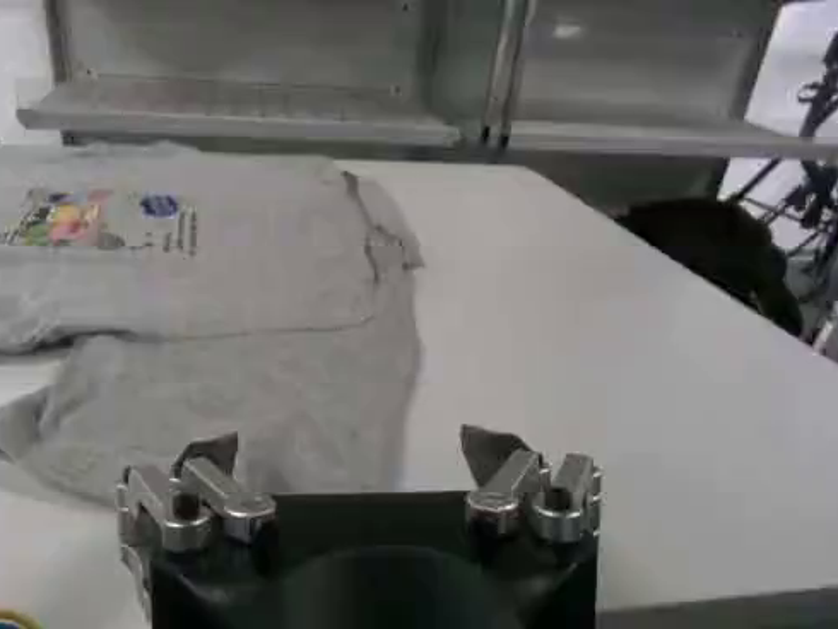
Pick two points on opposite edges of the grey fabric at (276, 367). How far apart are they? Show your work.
Real span: about 18.8 cm
Edges: (56, 376), (415, 362)
Span in the image = sqrt((415 - 56)^2 + (376 - 362)^2) = 359 px
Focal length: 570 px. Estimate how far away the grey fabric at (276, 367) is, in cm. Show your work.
Depth = focal length * real span / span in the image = 570 * 18.8 / 359 = 29.8 cm
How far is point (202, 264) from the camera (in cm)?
41.2
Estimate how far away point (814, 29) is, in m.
1.613
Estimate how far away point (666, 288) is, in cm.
43.6
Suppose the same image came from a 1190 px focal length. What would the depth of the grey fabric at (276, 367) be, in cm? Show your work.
Depth = focal length * real span / span in the image = 1190 * 18.8 / 359 = 62.3 cm
